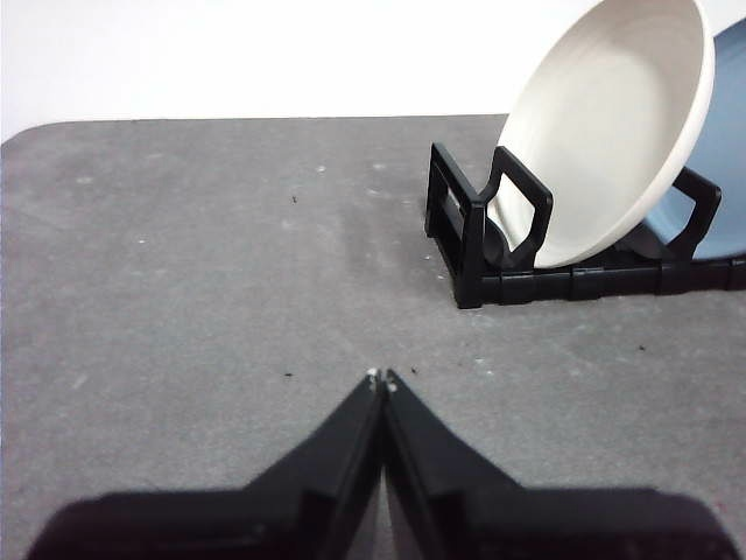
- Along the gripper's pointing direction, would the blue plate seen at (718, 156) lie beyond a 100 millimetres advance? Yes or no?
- Yes.
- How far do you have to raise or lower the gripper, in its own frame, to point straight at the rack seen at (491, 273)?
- 0.051 metres down.
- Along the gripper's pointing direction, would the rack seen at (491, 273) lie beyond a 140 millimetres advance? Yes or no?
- Yes.
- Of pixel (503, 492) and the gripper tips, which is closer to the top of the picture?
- The gripper tips.
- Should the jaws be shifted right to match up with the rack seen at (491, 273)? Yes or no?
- Yes.
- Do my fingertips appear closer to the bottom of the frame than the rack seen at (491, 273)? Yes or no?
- Yes.
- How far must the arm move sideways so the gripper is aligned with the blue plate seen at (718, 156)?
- 0.261 metres to the right.
